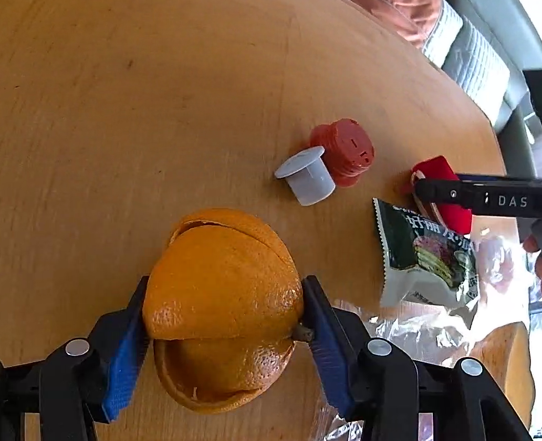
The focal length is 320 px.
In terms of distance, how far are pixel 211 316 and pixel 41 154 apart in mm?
113

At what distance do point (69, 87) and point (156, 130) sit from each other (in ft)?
0.183

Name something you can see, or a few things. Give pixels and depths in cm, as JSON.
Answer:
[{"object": "orange peel shell", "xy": [223, 304], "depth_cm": 9.3}]

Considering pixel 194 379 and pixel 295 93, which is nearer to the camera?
pixel 194 379

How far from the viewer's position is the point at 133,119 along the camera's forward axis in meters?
0.154

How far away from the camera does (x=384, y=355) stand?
7.5cm

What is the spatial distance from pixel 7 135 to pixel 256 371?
0.153 m

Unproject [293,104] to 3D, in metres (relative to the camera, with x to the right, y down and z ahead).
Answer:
(0.017, -0.080, 0.217)

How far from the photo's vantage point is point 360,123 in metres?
0.254

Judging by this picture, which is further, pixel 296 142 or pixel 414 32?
pixel 414 32

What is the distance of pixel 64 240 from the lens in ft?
0.399

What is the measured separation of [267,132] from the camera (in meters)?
0.198

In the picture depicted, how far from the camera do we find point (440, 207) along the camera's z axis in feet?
0.793

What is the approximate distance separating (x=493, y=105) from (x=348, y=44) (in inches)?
44.94

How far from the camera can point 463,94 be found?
1.493 feet

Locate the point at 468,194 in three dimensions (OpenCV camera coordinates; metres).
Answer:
(0.143, -0.017, 0.202)

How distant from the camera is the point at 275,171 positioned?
192mm

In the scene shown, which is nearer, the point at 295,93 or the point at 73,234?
the point at 73,234
